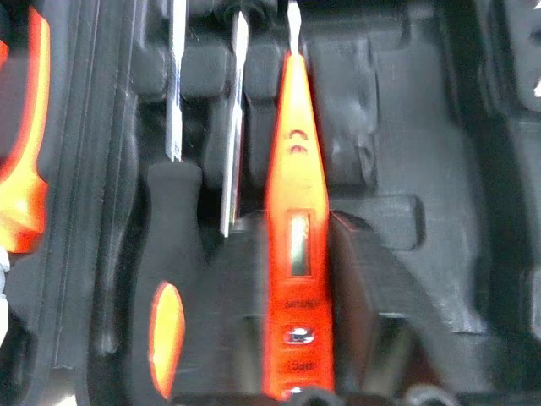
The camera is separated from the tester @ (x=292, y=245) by 9 centimetres.
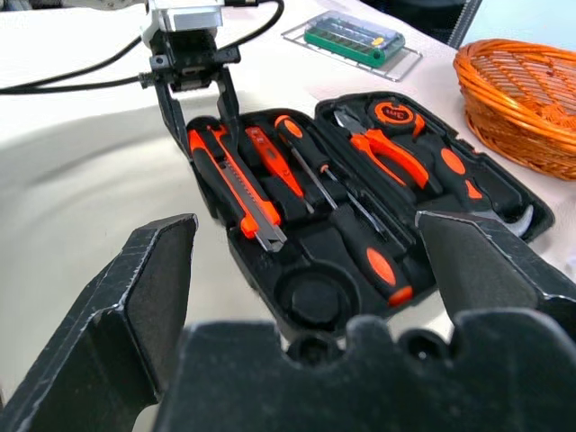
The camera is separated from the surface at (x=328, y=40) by 55 centimetres.
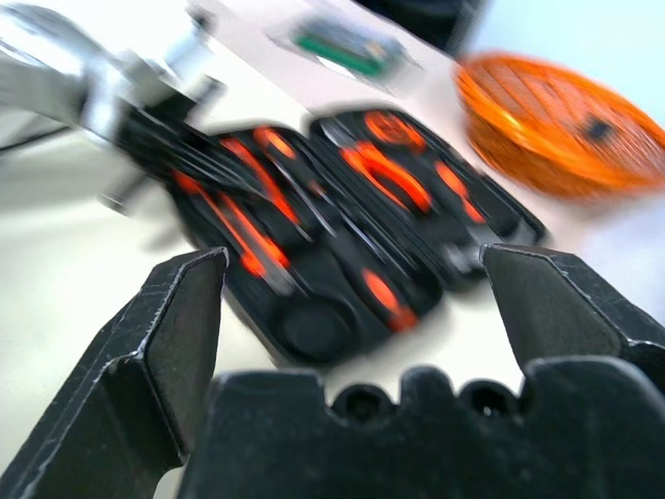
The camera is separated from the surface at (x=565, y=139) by 50 centimetres.
